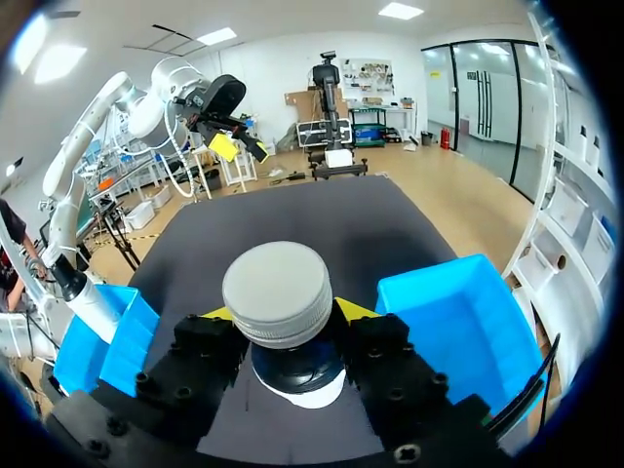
Please tell me whether the point at (343, 163) or the point at (440, 90) is farther from the camera.
A) the point at (440, 90) B) the point at (343, 163)
A
Tell me how far into the scene the point at (263, 69) sits, measured from the camera.
A) 49.7 ft B) 29.1 ft C) 10.0 ft D) 17.1 ft
C
How far is the point at (284, 147) from where the picture was taken?
A) 77.4 ft B) 23.0 ft C) 12.5 ft D) 42.2 ft
C
distance from the point at (263, 69) to the point at (440, 90)?
A) 11.8 ft B) 8.4 ft
A
Quick one: depth of the point at (398, 191)?
A) 3.6 ft B) 7.8 ft C) 1.7 ft
C
which is nearer, the point at (163, 213) or the point at (253, 155)
A) the point at (253, 155) B) the point at (163, 213)
A
distance the point at (163, 213) and the point at (343, 163)
A) 21.7 ft B) 13.4 ft C) 8.3 ft
C
